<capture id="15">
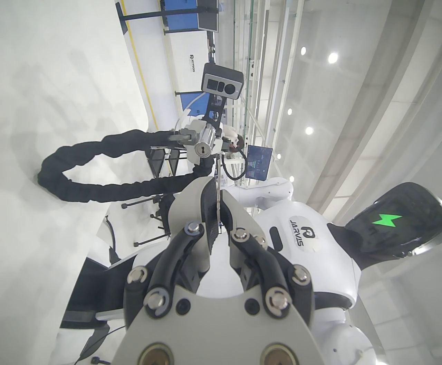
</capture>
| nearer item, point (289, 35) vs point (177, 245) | Point (177, 245) |
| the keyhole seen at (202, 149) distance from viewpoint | 0.5 feet |
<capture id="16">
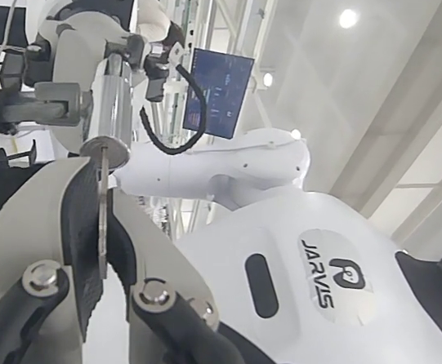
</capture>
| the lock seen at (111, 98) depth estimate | 0.5 feet |
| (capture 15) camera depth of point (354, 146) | 11.8 feet |
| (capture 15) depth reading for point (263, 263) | 0.2 feet |
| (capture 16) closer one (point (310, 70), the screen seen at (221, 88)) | The screen seen at (221, 88) |
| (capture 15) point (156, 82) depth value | 10.5 feet |
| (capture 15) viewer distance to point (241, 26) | 12.4 feet |
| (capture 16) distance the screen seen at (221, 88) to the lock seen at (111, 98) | 11.2 feet |
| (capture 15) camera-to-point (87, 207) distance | 1.0 feet |
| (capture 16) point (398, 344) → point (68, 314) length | 1.2 feet |
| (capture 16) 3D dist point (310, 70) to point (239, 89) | 5.8 feet |
